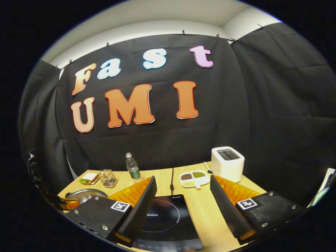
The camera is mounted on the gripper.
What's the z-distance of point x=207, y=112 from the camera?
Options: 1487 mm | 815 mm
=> 815 mm
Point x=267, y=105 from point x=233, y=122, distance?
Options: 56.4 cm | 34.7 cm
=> 34.7 cm
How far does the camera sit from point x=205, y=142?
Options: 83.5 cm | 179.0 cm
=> 83.5 cm
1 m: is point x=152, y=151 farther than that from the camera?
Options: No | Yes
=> No
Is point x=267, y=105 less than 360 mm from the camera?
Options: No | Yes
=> No
